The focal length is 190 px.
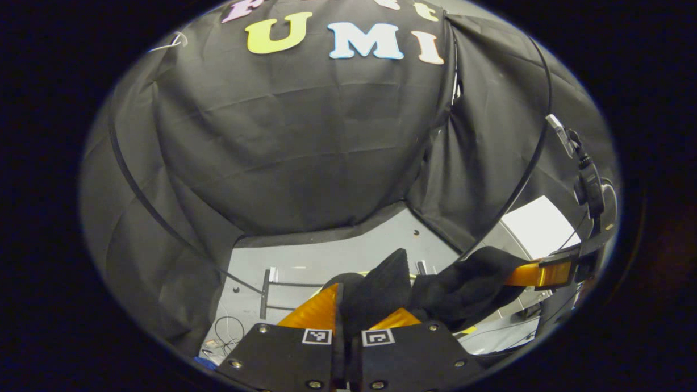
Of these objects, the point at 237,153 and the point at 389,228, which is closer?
the point at 237,153

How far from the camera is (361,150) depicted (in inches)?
33.91

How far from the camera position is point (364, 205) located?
43.27 inches

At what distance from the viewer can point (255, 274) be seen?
885 millimetres

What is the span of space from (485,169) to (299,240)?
4.110 feet

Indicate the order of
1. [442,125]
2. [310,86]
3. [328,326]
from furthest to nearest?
[442,125], [310,86], [328,326]

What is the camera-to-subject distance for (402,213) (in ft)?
4.04

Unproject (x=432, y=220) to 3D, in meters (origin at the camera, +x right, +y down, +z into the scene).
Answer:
(0.556, 0.184, 1.107)

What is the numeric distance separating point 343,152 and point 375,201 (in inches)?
16.81

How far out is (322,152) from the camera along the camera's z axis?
821 mm

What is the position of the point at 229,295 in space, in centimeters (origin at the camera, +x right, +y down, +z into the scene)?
(-70.9, 67.6, 75.2)

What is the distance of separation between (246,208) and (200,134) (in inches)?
21.46

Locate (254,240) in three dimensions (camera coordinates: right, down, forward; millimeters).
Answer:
(-649, 346, 1095)

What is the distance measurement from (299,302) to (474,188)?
1248mm

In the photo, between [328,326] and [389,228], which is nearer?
[328,326]

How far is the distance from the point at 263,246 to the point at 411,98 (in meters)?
1.33

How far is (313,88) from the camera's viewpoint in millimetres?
629

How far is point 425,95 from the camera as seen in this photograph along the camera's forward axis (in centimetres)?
78.0

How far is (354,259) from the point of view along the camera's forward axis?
0.97m

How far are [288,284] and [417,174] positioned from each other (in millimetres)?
1095

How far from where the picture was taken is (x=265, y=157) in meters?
0.77

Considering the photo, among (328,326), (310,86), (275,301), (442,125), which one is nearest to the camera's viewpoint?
(328,326)

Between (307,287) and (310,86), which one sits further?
(307,287)
